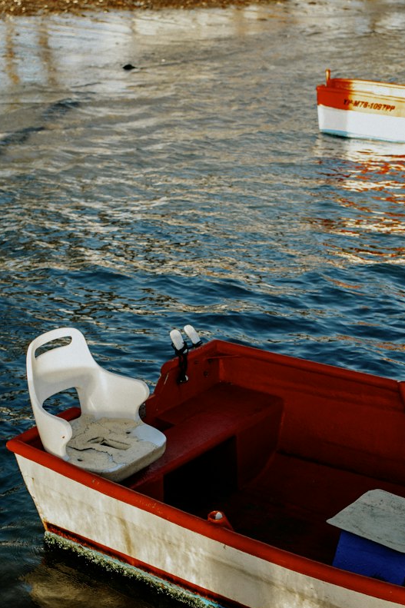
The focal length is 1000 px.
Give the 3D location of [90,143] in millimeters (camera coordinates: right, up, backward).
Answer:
(-2232, 3192, -20061)

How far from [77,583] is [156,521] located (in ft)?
3.68

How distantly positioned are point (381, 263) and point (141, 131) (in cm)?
842

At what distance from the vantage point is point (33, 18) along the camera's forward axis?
111ft

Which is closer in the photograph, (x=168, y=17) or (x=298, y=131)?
(x=298, y=131)

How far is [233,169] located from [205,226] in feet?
10.7

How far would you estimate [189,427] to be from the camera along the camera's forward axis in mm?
8258

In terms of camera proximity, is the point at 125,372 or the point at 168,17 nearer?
the point at 125,372

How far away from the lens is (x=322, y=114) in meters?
20.8

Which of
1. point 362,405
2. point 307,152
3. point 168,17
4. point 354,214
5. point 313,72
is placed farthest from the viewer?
point 168,17

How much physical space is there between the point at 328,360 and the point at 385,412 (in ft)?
9.98

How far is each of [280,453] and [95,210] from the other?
27.3 feet

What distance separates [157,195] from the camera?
16923 mm

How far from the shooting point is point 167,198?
55.1 ft

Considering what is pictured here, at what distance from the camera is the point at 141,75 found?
26.3m

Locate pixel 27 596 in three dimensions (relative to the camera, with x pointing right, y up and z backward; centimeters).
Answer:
(-128, -213, -727)

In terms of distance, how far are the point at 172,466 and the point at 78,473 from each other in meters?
0.86

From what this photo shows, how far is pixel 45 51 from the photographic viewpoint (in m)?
28.8

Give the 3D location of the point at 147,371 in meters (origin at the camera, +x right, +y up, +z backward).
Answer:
(-0.59, -0.73, -10.87)

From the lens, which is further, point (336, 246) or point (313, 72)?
point (313, 72)

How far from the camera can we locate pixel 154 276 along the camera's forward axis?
13.6 m

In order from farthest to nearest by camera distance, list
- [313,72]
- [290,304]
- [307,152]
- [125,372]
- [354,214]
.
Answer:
[313,72] > [307,152] > [354,214] > [290,304] > [125,372]

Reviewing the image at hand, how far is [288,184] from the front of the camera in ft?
58.1
